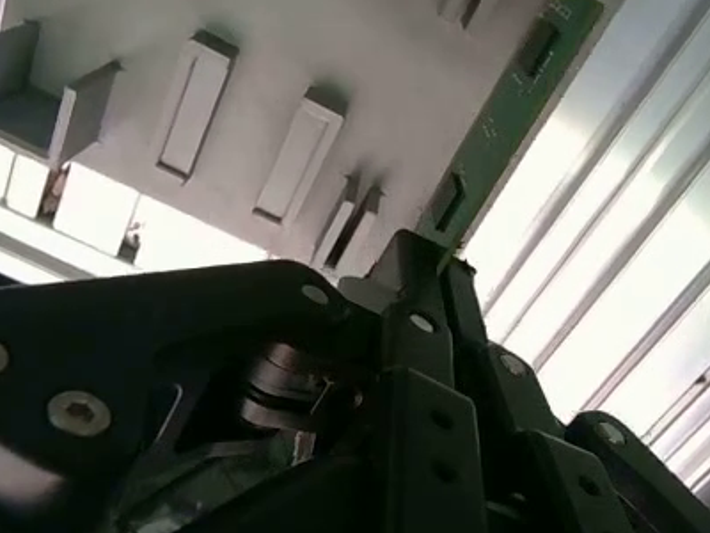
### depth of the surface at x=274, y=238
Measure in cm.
31.6 centimetres

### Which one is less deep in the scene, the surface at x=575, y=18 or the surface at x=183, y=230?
the surface at x=575, y=18

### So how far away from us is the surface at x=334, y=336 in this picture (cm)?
11.5 centimetres

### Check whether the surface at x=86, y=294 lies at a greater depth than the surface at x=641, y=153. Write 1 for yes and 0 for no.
0

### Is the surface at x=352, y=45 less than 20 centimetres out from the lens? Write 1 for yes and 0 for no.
0

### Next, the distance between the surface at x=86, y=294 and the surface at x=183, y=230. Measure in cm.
24.3 centimetres

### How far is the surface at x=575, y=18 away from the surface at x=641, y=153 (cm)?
16.1 centimetres

